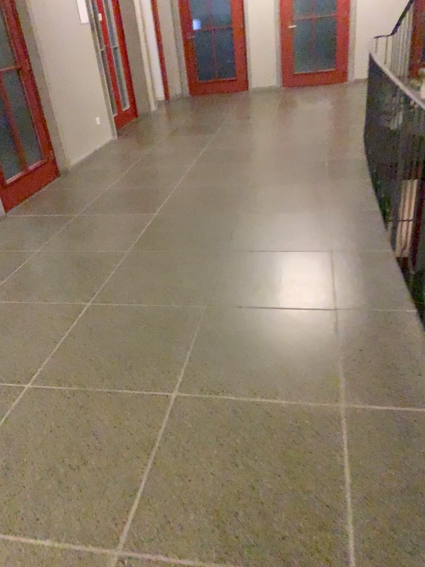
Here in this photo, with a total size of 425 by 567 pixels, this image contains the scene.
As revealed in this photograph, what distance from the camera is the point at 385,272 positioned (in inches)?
106

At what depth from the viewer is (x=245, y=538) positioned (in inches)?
55.7

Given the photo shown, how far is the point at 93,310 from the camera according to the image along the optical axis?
2648 millimetres

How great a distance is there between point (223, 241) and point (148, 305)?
0.86 meters

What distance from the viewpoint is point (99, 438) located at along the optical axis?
5.96 feet

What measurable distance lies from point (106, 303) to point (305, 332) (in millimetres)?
1143

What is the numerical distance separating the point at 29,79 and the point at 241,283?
10.2ft

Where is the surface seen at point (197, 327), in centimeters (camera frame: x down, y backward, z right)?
(26, -240, -7)

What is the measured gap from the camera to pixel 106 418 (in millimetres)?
1905

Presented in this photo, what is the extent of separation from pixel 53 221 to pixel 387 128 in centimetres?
267

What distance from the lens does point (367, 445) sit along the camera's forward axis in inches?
65.8

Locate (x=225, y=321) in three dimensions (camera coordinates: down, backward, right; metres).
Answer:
(0.23, -2.43, 0.07)

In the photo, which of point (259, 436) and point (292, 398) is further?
point (292, 398)

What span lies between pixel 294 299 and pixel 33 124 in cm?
329

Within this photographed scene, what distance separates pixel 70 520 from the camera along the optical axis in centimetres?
152

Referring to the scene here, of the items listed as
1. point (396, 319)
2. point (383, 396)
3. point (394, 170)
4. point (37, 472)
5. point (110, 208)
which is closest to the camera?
point (37, 472)

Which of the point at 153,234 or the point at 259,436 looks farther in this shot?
the point at 153,234

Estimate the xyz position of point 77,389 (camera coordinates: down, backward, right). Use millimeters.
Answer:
(494, -2070, -589)

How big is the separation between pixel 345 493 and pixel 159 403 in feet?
2.63

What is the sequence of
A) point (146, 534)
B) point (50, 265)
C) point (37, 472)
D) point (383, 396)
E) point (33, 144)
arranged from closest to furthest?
point (146, 534), point (37, 472), point (383, 396), point (50, 265), point (33, 144)

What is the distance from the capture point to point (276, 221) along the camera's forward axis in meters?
3.45

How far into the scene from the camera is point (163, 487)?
1603mm
